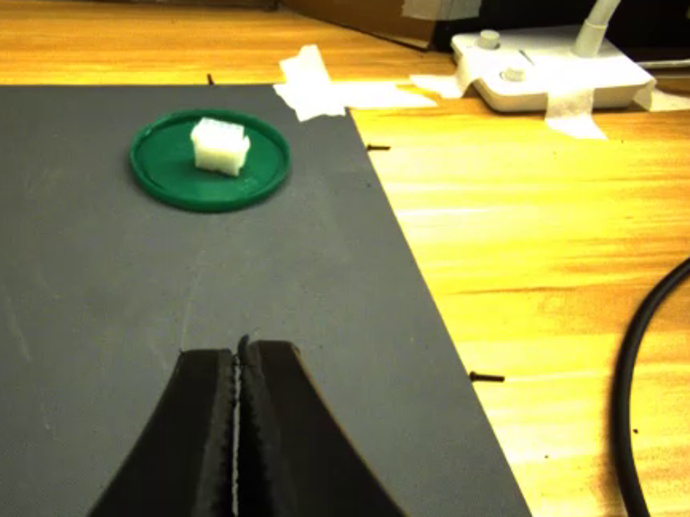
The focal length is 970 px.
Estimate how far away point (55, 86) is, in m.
0.61
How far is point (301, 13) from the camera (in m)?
0.75
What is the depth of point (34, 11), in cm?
72.3
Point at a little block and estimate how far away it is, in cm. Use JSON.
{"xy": [218, 144], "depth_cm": 53.5}
